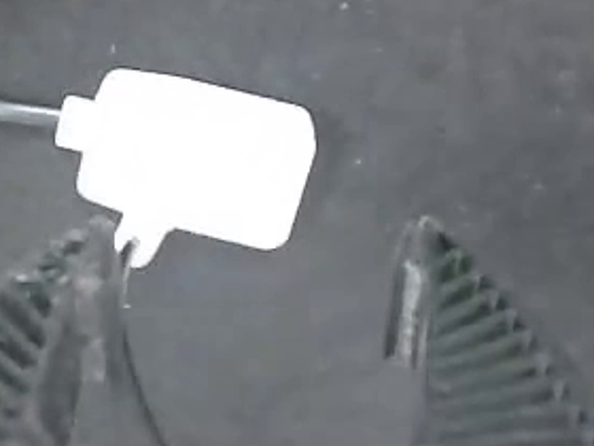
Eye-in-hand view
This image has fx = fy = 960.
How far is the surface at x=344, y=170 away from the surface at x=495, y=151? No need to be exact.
0.04 metres
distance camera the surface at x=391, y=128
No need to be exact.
0.23 metres
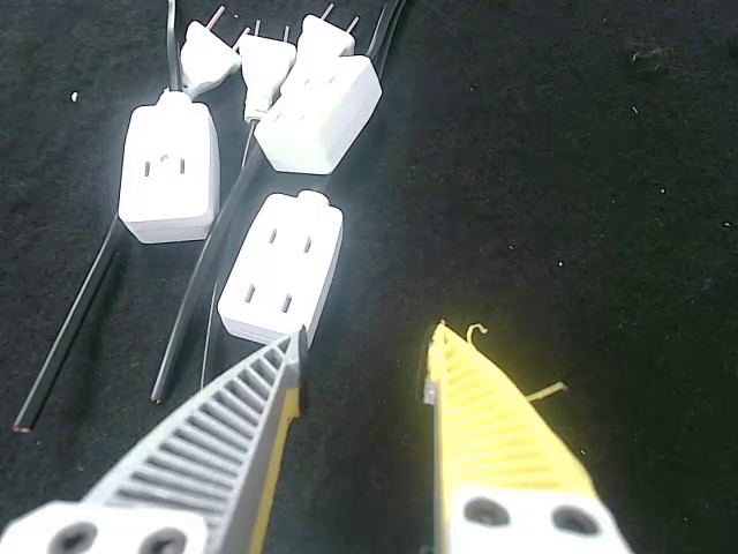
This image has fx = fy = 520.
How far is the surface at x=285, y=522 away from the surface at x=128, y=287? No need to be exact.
0.09 metres
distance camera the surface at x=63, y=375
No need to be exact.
0.17 metres
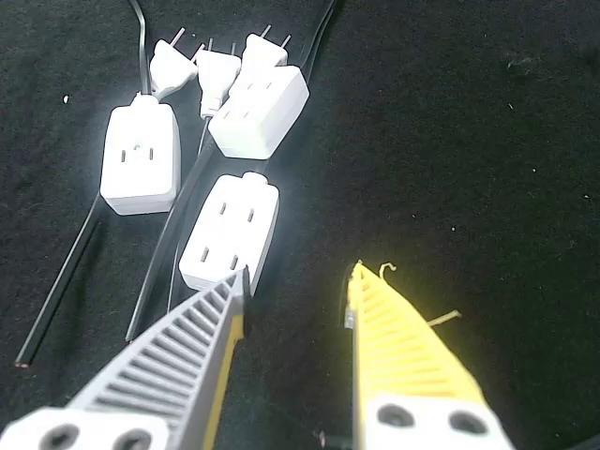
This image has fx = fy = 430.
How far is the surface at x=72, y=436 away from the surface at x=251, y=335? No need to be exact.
0.10 metres
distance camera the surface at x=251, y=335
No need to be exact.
0.17 metres
